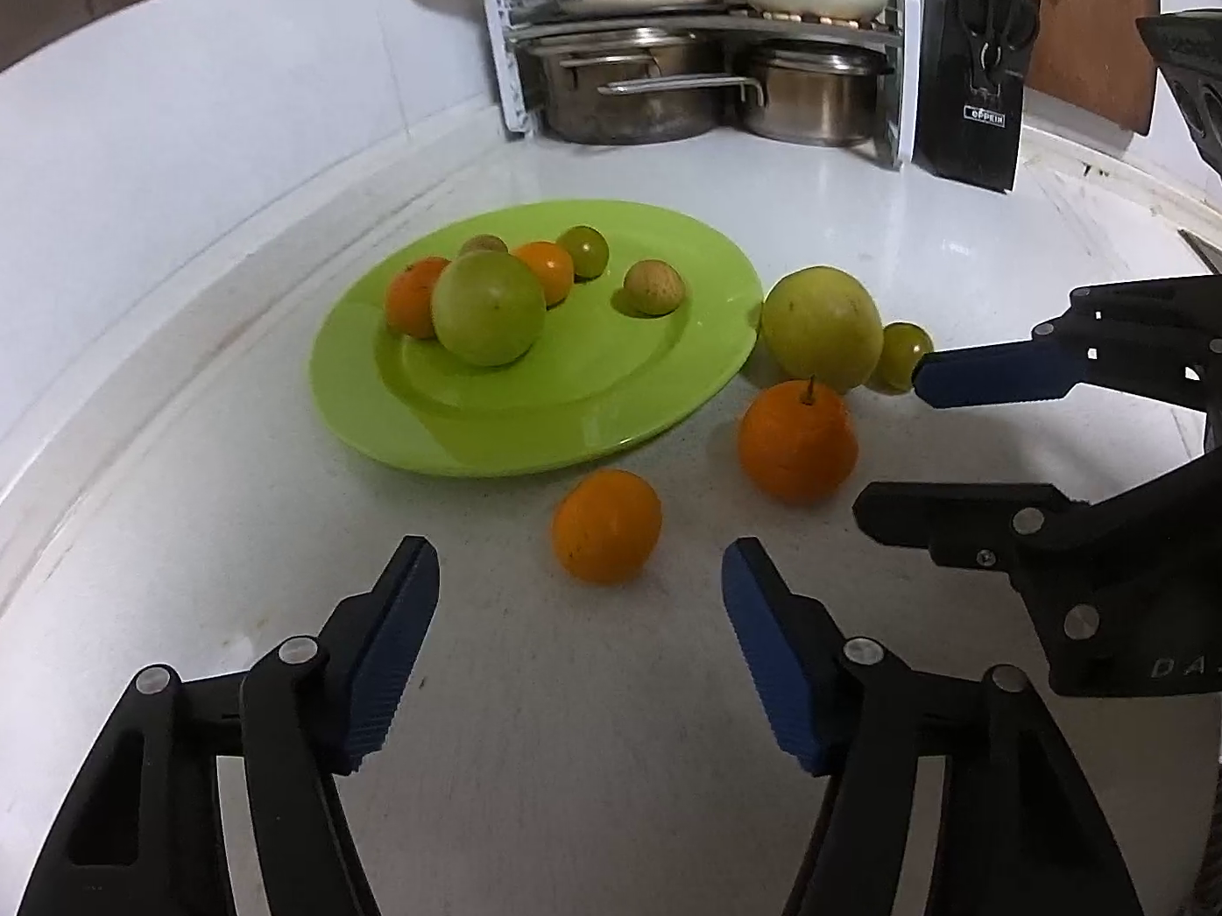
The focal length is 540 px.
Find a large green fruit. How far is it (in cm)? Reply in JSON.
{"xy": [821, 324], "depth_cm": 18.0}
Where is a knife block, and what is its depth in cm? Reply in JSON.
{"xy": [967, 126], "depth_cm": 33.4}
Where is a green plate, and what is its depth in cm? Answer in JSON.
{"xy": [607, 379], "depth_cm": 22.3}
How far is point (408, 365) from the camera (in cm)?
24.6
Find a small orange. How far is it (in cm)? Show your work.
Pixel: (607, 525)
Edges: (580, 578), (632, 473)
Apparent size = sqrt((632 - 580)^2 + (578 - 473)^2) = 117 px
Physical size ≈ 3.5 cm
Distance = focal length * physical size / apparent size = 540 * 3.5 / 117 = 16.2 cm
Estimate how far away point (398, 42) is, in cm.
37.6
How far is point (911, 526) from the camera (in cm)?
10.8
